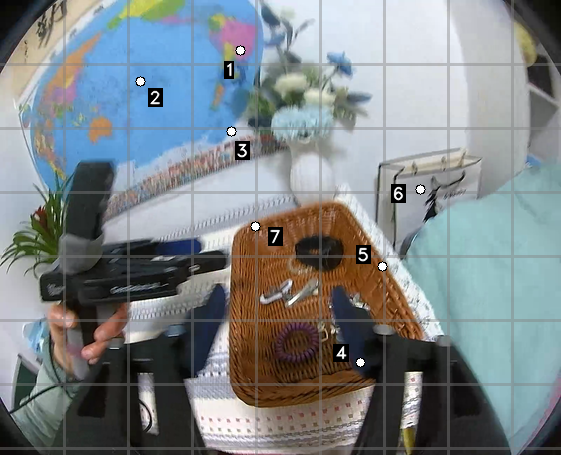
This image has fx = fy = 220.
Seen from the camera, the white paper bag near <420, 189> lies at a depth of 0.437 metres.
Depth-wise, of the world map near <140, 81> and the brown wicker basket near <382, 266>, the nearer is the brown wicker basket.
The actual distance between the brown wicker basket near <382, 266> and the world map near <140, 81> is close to 0.600 metres.
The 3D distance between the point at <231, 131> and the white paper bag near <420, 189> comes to 0.470 metres.
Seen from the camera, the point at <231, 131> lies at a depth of 0.438 metres.
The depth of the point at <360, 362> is 0.069 metres.
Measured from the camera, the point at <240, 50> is 0.325 metres away.
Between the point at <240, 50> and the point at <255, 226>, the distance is 0.378 metres.
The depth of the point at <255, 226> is 0.369 metres.
